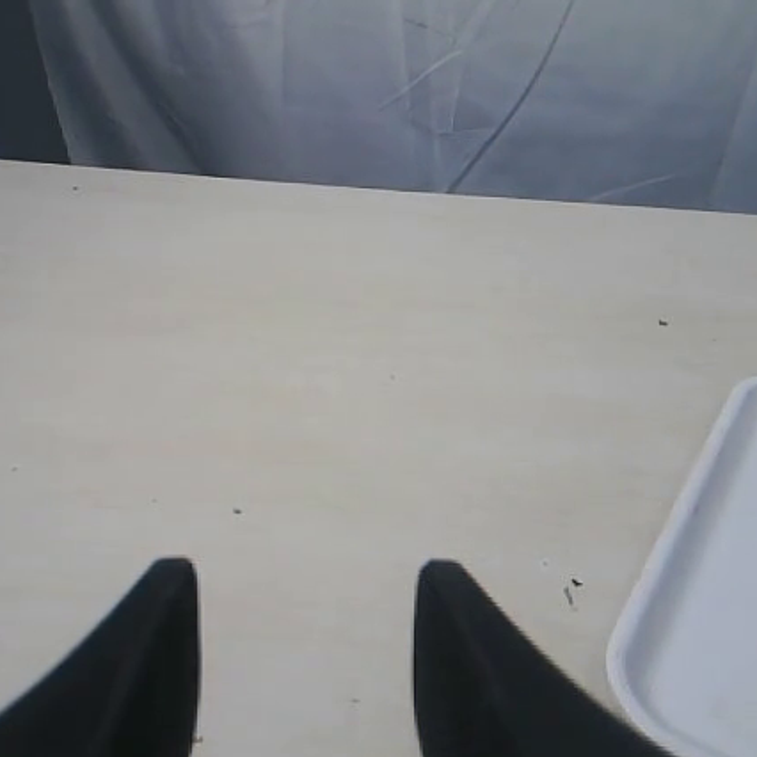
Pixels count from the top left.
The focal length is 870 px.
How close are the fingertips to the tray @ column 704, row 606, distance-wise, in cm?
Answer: Approx. 25.3 cm
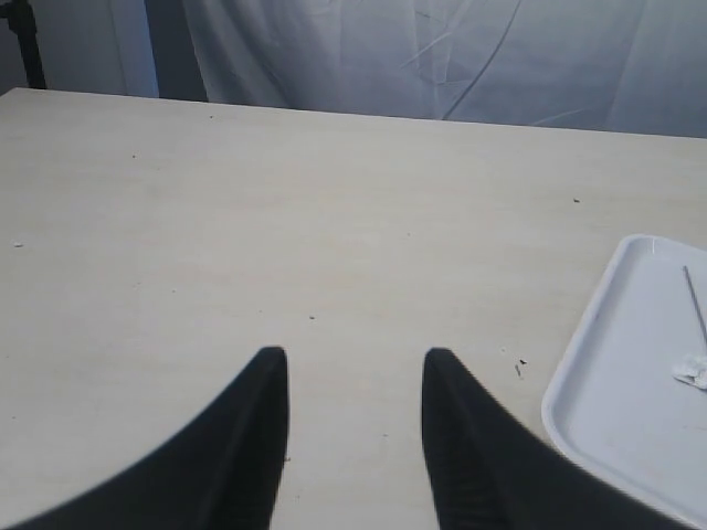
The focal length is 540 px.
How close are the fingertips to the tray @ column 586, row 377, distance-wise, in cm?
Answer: Approx. 24.5 cm
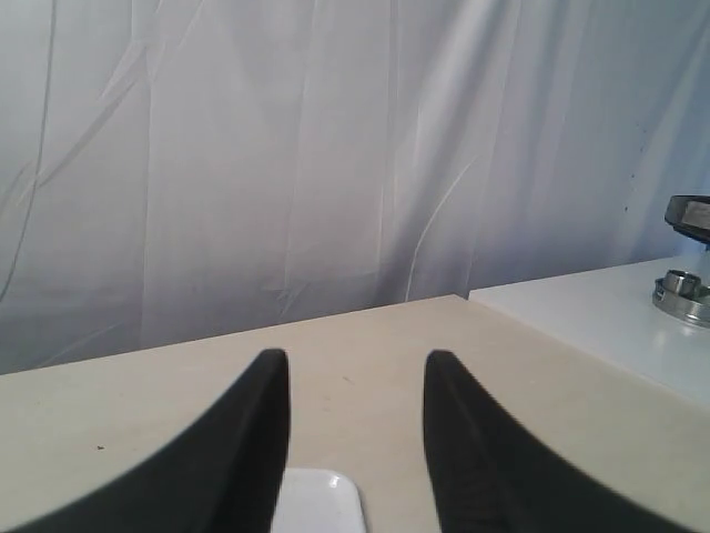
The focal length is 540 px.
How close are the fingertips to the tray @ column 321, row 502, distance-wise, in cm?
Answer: Approx. 35.6 cm
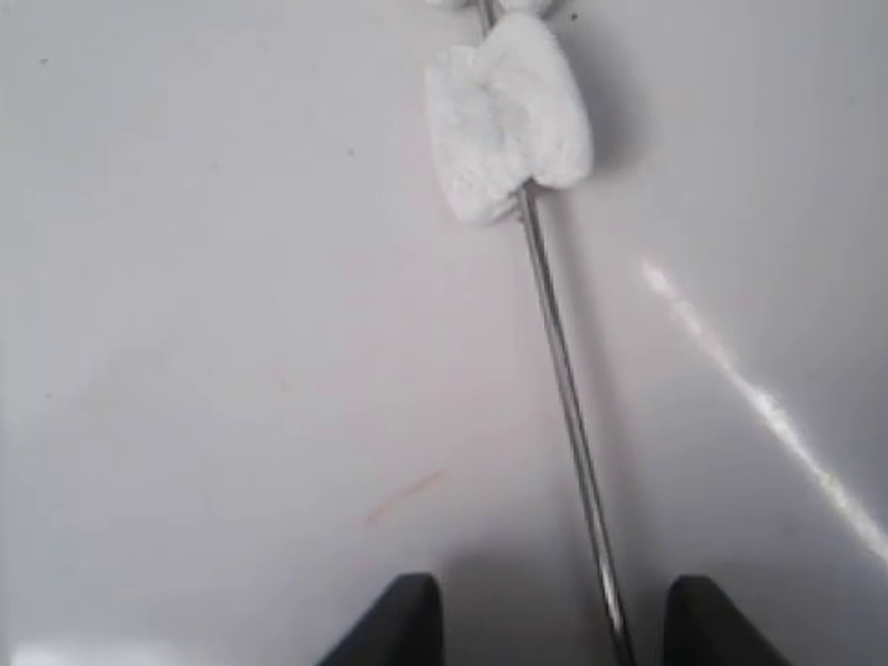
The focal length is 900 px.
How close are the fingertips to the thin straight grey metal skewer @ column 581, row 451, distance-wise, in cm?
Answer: Approx. 2.7 cm
